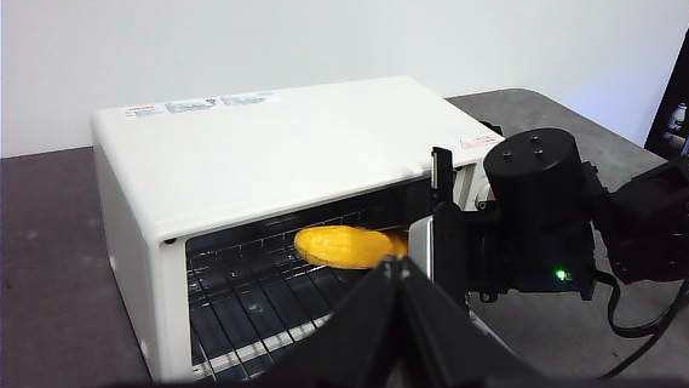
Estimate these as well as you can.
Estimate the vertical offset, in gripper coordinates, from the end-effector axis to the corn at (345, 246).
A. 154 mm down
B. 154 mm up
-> A
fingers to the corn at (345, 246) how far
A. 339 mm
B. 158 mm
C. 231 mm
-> A
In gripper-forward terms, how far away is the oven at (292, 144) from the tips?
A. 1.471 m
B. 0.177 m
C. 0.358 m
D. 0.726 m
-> C
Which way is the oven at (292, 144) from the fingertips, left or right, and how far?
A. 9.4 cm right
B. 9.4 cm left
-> B
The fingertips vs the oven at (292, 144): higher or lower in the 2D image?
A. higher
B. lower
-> B
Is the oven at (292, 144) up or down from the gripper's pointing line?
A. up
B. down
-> B
